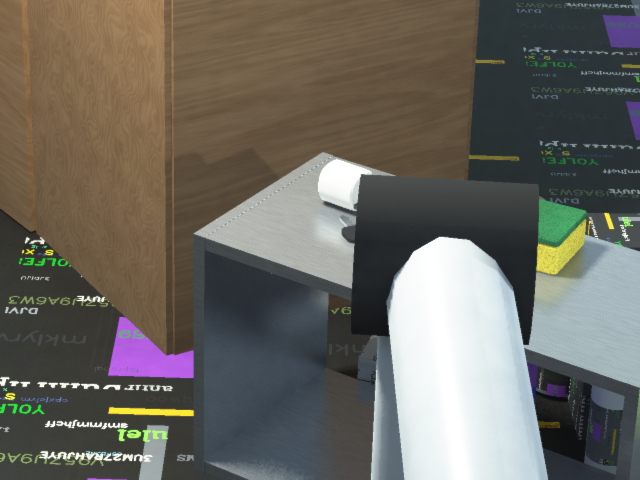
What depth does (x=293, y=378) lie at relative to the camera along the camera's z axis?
2045 millimetres

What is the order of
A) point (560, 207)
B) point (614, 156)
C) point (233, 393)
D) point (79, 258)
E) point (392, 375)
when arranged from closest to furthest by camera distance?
1. point (392, 375)
2. point (560, 207)
3. point (233, 393)
4. point (79, 258)
5. point (614, 156)

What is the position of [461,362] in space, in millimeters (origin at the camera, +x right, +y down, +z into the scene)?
(83, 72, 1252)

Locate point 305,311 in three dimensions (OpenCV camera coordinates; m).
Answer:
(-0.014, 0.068, 2.027)

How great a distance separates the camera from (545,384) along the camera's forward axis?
2.07m

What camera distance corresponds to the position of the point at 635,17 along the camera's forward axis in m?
2.96

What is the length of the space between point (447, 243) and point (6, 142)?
1.08m

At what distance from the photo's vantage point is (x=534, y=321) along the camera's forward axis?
172.6 centimetres

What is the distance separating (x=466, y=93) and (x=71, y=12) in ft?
1.35

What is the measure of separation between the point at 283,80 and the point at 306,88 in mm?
30

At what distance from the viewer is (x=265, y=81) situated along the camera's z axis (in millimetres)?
2049

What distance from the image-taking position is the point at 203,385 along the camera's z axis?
6.256ft

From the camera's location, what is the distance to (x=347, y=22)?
2.07 meters

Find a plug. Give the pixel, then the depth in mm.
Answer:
[341,184], 1874 mm

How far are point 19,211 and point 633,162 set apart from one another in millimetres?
736

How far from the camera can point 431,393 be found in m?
1.24

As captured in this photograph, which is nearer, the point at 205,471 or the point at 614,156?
the point at 205,471

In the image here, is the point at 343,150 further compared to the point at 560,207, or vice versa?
the point at 343,150
